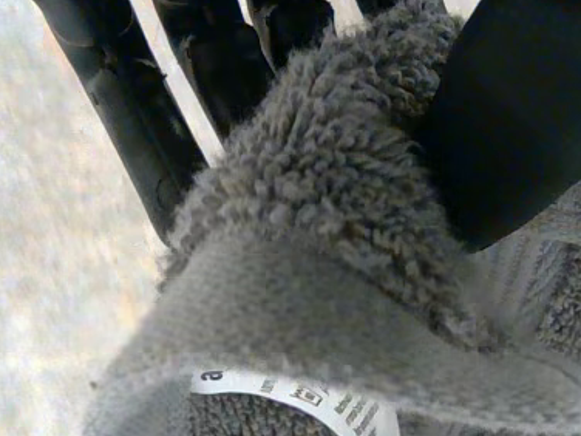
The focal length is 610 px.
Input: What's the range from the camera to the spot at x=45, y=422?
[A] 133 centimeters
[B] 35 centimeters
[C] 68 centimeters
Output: C
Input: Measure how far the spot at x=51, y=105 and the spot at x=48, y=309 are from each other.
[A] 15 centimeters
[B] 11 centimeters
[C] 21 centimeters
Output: C
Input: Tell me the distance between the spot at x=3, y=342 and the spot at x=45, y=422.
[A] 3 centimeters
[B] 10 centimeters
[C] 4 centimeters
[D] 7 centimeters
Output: B
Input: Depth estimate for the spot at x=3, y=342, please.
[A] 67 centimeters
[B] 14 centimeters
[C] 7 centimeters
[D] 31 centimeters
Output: A
